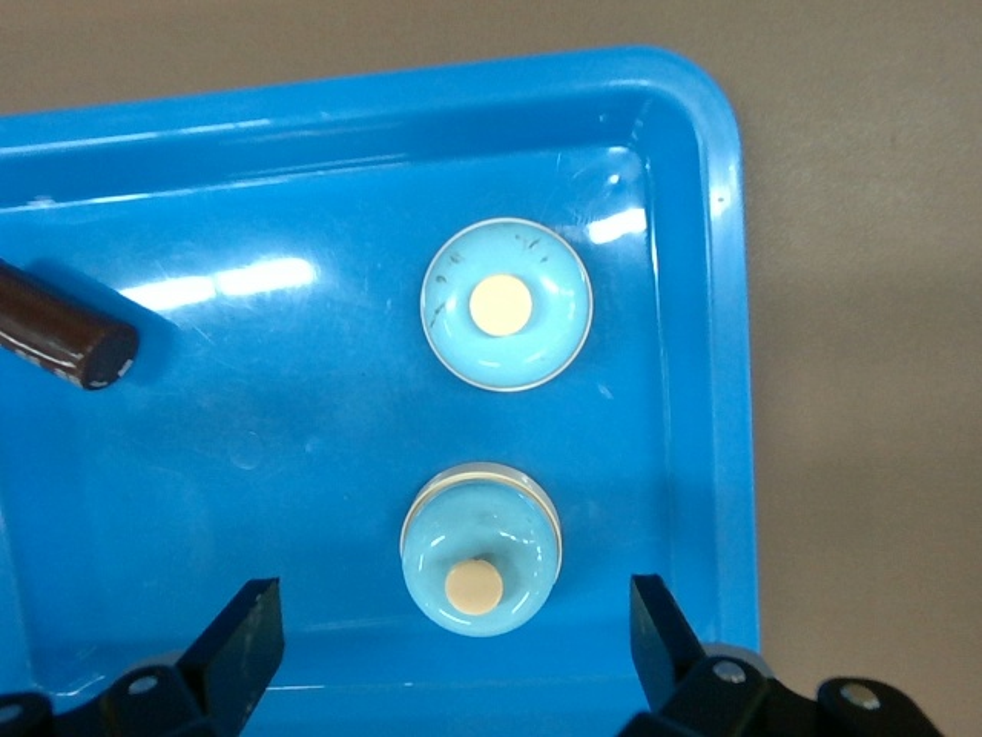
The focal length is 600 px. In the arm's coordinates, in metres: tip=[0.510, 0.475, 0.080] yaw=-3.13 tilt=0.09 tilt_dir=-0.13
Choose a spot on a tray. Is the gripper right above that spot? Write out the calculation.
Tray: pixel (264, 229)
Where the gripper would land: (474, 529)
Error right in the picture ≈ -0.085 m
Error up in the picture ≈ 0.109 m
Picture right, in the arm's axes = (cos(yaw), sin(yaw)) = (cos(-3.13), sin(-3.13)) = (-1.000, -0.012)
Picture up, in the arm's axes = (-sin(yaw), cos(yaw)) = (0.012, -1.000)
Move = error right × picture right + error up × picture up = -0.085 × (-1.000, -0.012) + 0.109 × (0.012, -1.000) = (0.086, -0.108) m
Target = tip + move = (0.510, 0.475) + (0.086, -0.108) = (0.596, 0.367) m
Length of the move = √(0.086² + (-0.108)²) = 0.138 m
Lined up (within 0.02 m)? 0.138 ≥ 0.02, so no
